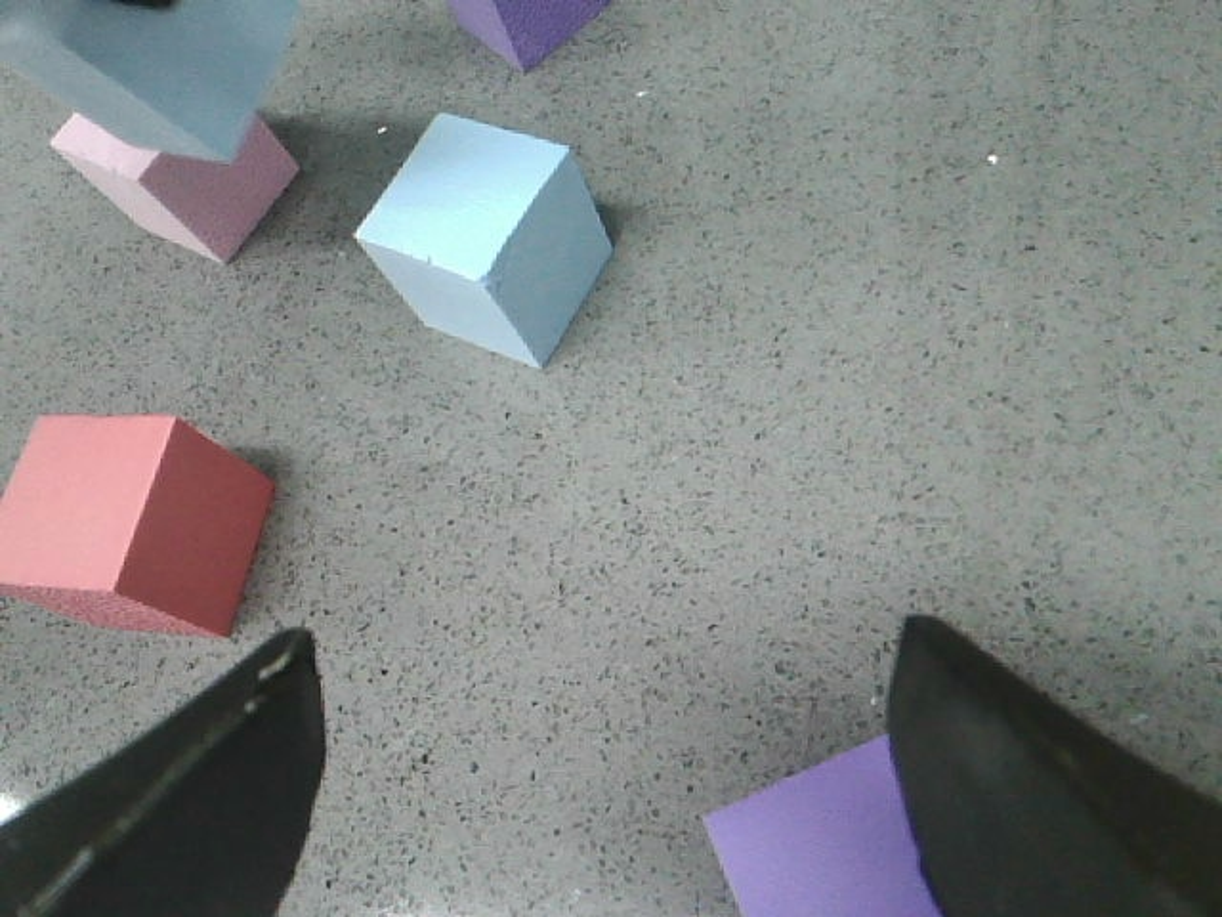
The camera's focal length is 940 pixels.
**Question:** From this vantage point, how far off is the standing blue block near 487,234?
**Answer:** About 31.7 cm.

**Question:** To pick up the standing blue block near 487,234, how wide is it across?
**Answer:** About 8.3 cm.

**Question:** If I'm looking through this camera, how far away is the held block near 163,58?
**Answer:** About 29.4 cm.

